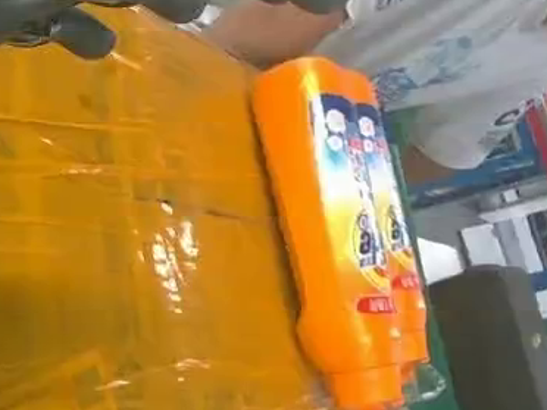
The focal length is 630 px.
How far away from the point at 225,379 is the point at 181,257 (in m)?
0.08

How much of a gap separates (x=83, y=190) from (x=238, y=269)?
151mm

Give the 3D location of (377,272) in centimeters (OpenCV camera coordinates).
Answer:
(7.5, 4.9, 47.6)

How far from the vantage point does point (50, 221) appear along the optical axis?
0.30 meters

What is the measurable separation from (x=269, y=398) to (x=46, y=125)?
23.7 centimetres

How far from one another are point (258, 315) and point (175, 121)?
148 mm

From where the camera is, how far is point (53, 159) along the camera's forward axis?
1.017ft

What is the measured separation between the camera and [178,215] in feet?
1.29

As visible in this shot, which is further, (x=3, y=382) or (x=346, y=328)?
(x=346, y=328)

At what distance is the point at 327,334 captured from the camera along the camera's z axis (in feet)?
1.52

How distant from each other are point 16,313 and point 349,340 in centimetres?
25.7

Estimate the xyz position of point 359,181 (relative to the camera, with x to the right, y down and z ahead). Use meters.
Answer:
(0.066, -0.019, 0.501)

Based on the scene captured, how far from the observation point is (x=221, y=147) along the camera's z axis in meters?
0.47

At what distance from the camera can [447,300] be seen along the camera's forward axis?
844 mm

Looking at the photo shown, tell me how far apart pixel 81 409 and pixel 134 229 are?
10.5 centimetres

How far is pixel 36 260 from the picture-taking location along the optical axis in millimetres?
282

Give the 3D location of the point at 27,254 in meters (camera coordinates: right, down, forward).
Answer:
(-0.113, 0.023, 0.279)

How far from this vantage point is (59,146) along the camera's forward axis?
0.32m

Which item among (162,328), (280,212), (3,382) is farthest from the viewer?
(280,212)

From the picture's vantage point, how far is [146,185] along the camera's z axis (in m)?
0.37

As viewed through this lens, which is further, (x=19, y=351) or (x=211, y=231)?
(x=211, y=231)

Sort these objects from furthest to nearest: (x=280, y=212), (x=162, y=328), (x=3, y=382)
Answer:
1. (x=280, y=212)
2. (x=162, y=328)
3. (x=3, y=382)

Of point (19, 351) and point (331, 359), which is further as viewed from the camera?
point (331, 359)
